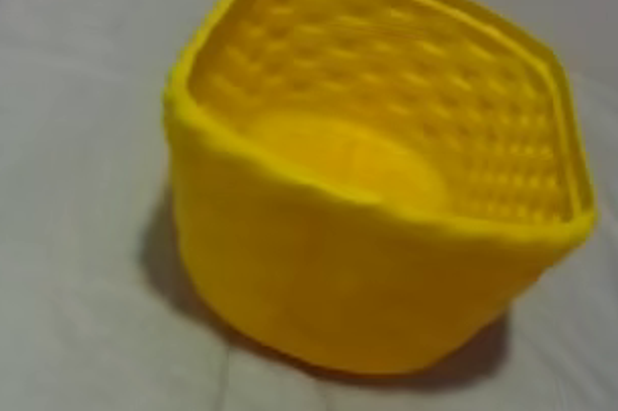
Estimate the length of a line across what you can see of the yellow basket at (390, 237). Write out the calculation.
Actual size ~ 16.0 cm
Opposite edges: (173, 75), (552, 264)
Apparent size = sqrt((552 - 173)**2 + (264 - 75)**2) = 424 px
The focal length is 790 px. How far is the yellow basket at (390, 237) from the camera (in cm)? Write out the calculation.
Depth = focal length * actual size / apparent size = 790 * 16.0 / 424 = 29.8 cm
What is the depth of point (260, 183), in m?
0.268
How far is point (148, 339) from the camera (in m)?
0.330
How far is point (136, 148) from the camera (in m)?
0.412
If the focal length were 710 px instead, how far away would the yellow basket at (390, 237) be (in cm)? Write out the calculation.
Depth = focal length * actual size / apparent size = 710 * 16.0 / 424 = 26.8 cm
